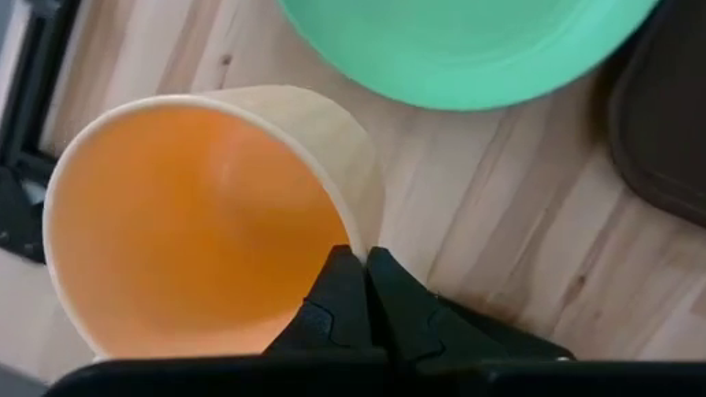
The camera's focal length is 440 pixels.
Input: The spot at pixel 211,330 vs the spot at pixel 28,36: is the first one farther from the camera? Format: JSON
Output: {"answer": false}
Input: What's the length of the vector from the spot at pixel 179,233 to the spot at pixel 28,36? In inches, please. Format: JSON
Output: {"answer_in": 9.2}
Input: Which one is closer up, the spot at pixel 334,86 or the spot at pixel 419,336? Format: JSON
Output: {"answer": "spot at pixel 419,336"}
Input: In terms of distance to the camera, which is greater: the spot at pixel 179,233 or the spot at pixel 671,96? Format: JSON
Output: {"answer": "spot at pixel 671,96"}
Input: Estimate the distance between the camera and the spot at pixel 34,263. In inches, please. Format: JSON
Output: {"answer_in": 13.1}
